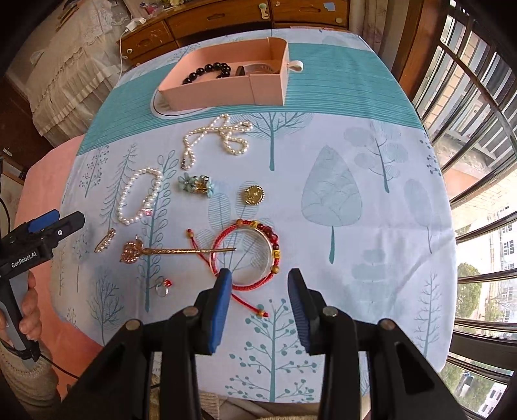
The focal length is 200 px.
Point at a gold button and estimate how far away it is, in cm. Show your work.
Pixel: (253, 195)
Edges: (243, 200), (263, 190)
Apparent size = sqrt((263 - 243)^2 + (200 - 190)^2) = 22 px
True size ≈ 2.1 cm
Depth = focal length * true size / apparent size = 200 * 2.1 / 22 = 19.1 cm
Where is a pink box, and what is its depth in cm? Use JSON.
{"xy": [219, 93], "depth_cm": 20.8}
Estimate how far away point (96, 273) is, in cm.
19.8
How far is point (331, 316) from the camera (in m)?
0.074
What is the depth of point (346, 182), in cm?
17.7
